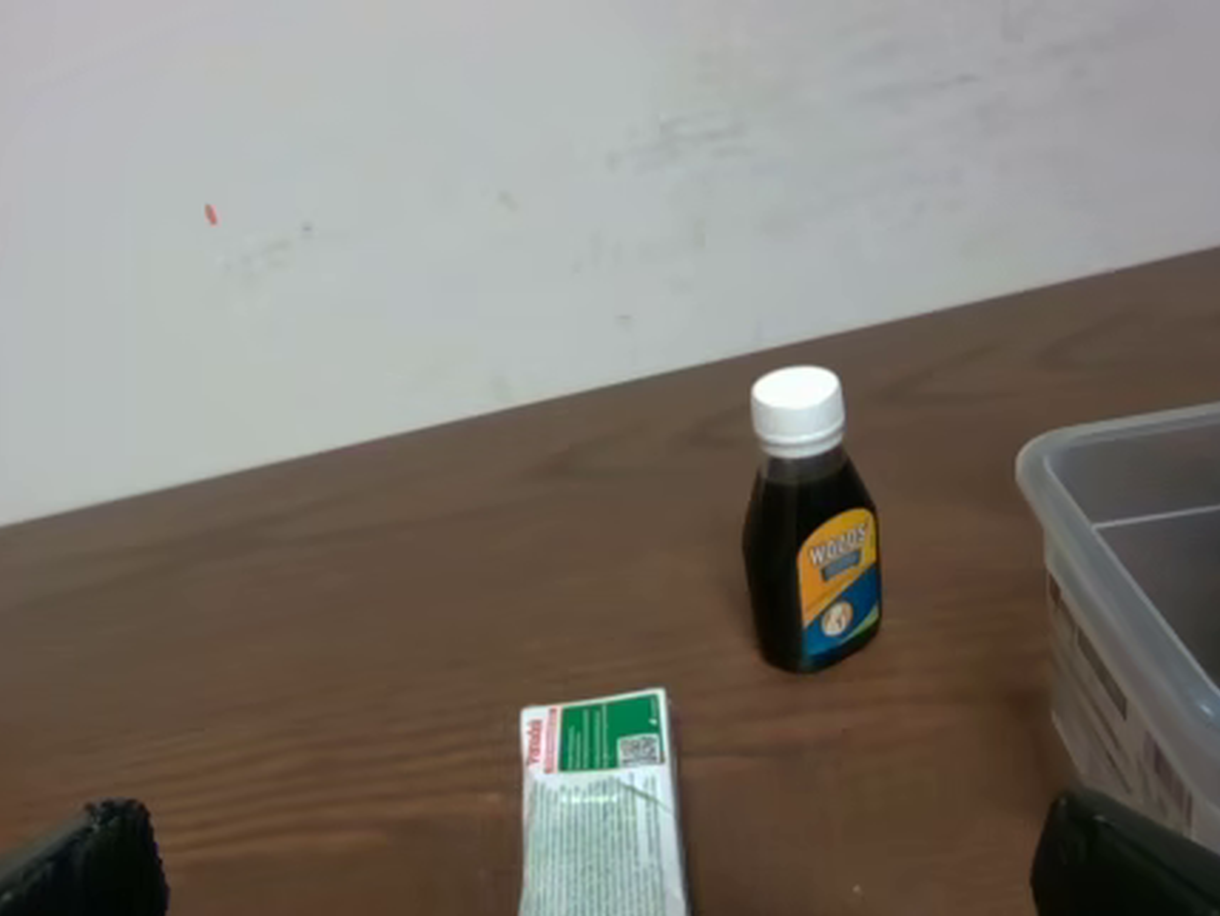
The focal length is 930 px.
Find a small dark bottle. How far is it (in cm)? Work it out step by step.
Position in the image: (811, 513)
Edge pixels: (747, 522), (875, 514)
Span in pixels = √((875 − 747)² + (522 − 514)²) = 128 px
Physical span ≈ 4.4 cm
Depth = focal length × physical span ÷ span in pixels = 930 × 4.4 ÷ 128 = 32.0 cm
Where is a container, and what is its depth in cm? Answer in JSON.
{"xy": [1198, 729], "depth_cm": 17.7}
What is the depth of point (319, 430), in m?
0.628
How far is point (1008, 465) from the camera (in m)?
0.438
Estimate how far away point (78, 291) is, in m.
0.573
